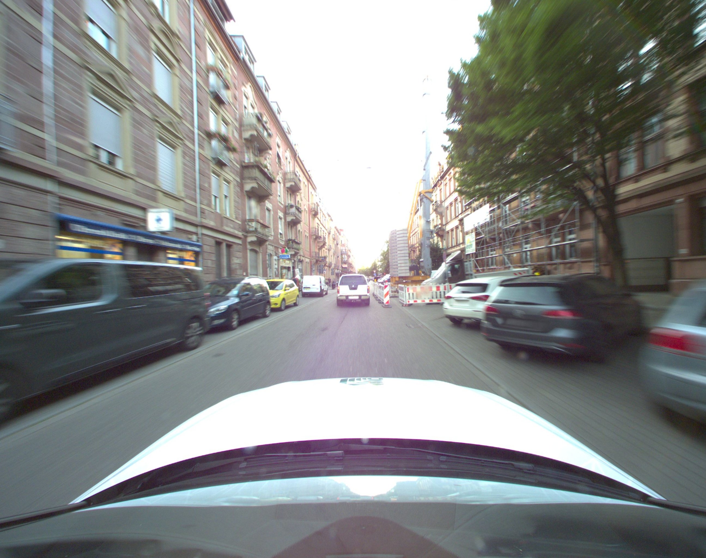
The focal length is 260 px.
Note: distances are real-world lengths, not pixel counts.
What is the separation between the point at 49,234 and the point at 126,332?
4961 millimetres

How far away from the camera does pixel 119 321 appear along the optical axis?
4.07m

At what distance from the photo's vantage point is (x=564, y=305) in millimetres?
4111

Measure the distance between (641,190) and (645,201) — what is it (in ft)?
1.58

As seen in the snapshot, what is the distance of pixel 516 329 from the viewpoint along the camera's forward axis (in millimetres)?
4543

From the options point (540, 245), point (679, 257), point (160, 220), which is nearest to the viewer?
point (160, 220)

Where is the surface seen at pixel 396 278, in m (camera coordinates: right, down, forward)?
(3.30, 0.08, 22.87)

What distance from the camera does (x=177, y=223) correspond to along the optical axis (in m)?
11.1

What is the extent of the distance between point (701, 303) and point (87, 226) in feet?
38.8

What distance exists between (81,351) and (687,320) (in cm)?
660

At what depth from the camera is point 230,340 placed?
22.0 ft

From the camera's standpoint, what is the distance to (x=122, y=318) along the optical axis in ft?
13.3

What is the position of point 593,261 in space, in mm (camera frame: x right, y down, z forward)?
(12355, -837, 13834)

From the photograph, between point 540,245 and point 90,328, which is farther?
point 540,245

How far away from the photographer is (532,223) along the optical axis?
52.4 ft

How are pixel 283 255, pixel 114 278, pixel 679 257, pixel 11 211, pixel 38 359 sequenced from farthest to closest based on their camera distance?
1. pixel 283 255
2. pixel 679 257
3. pixel 11 211
4. pixel 114 278
5. pixel 38 359

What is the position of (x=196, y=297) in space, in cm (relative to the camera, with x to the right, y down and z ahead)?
(-361, 45, 591)

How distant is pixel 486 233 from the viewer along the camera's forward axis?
26.1 meters

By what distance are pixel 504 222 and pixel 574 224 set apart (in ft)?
28.9

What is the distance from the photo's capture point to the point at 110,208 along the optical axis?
27.0 feet

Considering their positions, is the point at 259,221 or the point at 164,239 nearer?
the point at 164,239

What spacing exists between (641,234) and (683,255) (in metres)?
3.67

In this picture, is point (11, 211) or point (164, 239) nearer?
point (11, 211)
